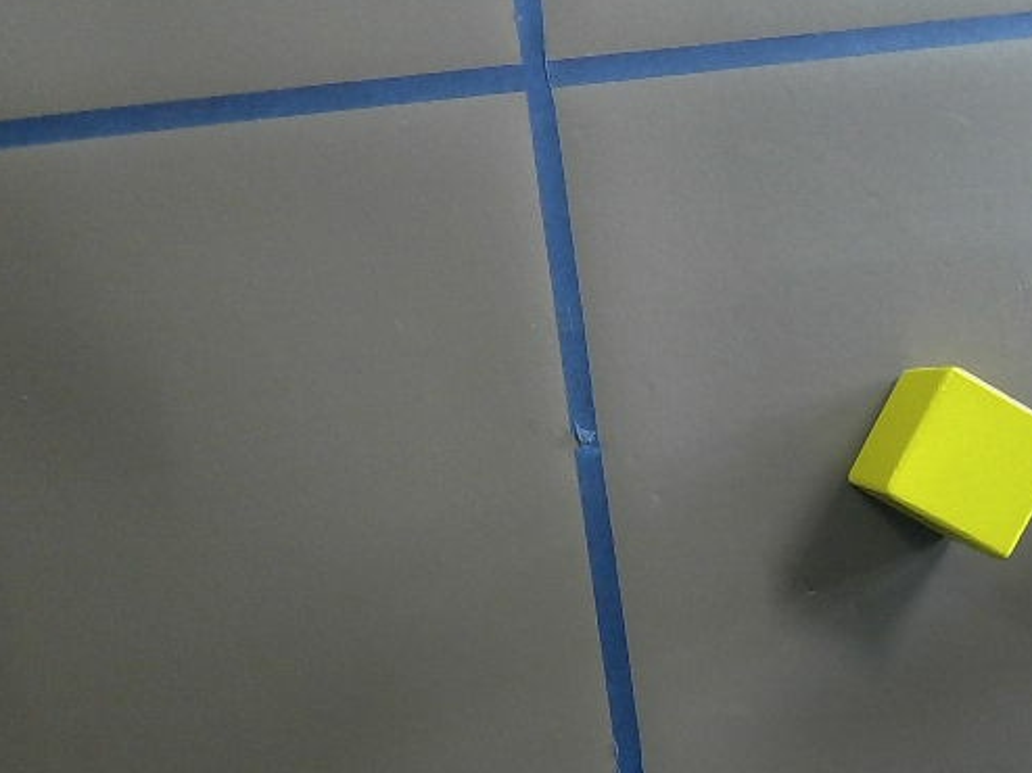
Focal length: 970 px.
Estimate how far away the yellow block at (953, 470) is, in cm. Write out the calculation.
Actual size ≈ 4.9 cm
Endpoints: (926, 521), (996, 390)
Apparent size = √((996 - 926)² + (521 - 390)²) = 149 px
Depth = focal length · actual size / apparent size = 970 · 4.9 / 149 = 31.9 cm
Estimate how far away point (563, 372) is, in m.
0.359
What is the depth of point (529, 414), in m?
0.359
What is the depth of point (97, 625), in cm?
34.9
